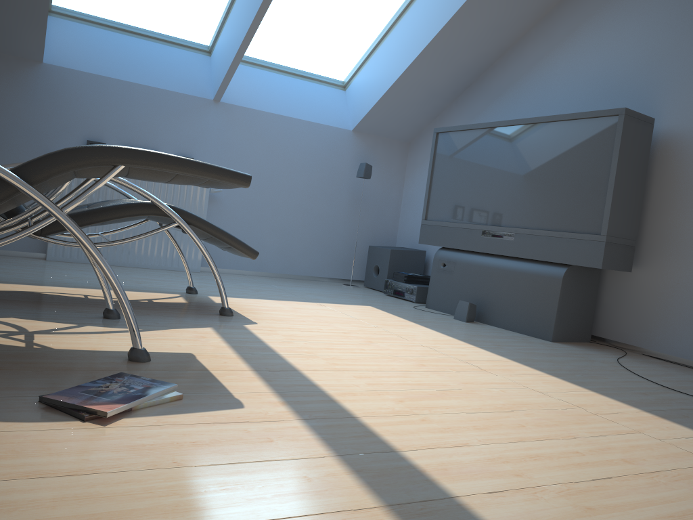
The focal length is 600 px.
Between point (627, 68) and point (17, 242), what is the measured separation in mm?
4600

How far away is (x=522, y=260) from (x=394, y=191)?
234cm

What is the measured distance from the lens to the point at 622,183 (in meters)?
3.56

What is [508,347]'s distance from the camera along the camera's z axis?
131 inches

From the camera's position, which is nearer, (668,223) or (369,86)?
(668,223)

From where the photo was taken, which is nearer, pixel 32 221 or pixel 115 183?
pixel 32 221

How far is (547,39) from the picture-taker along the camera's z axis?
4.65 m

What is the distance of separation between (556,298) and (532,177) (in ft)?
2.80

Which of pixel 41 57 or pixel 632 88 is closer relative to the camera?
pixel 632 88

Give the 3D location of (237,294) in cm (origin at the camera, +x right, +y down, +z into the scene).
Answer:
(-75, 23, 410)

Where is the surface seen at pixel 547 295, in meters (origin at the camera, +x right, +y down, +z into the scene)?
(1.28, 0.23, 3.81)

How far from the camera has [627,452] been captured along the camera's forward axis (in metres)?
1.72

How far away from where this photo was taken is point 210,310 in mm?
3274

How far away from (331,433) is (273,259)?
4158 millimetres

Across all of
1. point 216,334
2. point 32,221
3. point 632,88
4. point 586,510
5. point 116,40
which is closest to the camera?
point 586,510

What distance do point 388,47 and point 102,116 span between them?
8.28 ft

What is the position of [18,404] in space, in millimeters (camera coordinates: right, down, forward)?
(-809, 356, 1480)

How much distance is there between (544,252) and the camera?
389 cm

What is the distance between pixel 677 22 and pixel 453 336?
2.39 m

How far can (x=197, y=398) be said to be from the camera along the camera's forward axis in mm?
1711

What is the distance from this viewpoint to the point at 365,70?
5.76 metres

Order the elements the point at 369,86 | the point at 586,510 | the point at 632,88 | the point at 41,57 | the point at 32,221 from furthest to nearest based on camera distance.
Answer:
the point at 369,86, the point at 41,57, the point at 632,88, the point at 32,221, the point at 586,510

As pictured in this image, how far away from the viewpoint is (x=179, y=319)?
114 inches
